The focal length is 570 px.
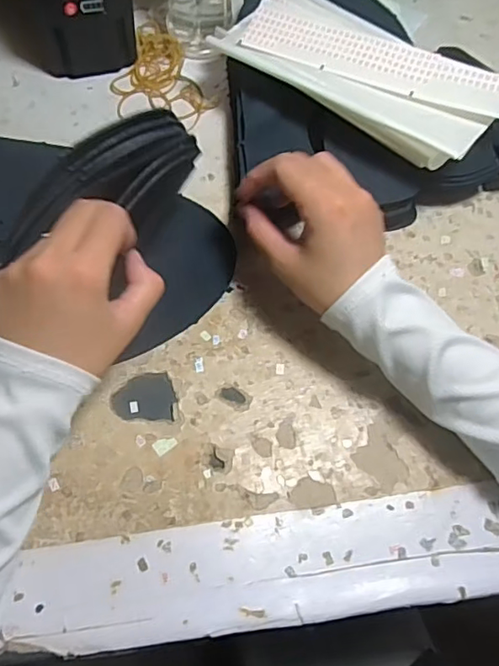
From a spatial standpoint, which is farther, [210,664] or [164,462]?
[210,664]

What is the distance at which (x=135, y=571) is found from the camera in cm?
33.4

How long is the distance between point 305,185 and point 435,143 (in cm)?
12.8

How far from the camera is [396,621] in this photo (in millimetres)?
516

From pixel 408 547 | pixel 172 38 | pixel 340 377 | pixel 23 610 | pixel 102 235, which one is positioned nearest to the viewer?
pixel 102 235

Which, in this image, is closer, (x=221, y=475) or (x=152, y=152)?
(x=152, y=152)

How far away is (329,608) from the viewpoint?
13.25 inches

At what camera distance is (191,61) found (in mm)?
497

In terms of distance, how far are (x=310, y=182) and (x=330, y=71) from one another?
5.50 inches

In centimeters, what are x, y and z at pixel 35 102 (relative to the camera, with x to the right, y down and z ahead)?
(-18.5, -19.9, 46.9)

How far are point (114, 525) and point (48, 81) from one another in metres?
0.378

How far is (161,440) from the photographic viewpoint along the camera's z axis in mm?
365

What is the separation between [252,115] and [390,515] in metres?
0.304

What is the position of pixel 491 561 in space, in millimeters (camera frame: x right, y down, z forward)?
(144, 137, 356)

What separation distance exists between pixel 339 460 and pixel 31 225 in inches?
9.32

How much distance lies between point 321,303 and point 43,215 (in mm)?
171

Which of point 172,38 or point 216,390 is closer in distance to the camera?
point 216,390

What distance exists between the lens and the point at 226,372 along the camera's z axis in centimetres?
39.0

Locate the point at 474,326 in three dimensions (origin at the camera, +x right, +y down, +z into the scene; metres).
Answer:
(0.159, -0.005, 0.419)

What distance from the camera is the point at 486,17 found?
55.1 centimetres

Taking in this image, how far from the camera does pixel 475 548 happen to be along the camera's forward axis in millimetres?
358

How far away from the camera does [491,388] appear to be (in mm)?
340

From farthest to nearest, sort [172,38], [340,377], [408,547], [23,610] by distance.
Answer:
[172,38] > [340,377] > [408,547] > [23,610]
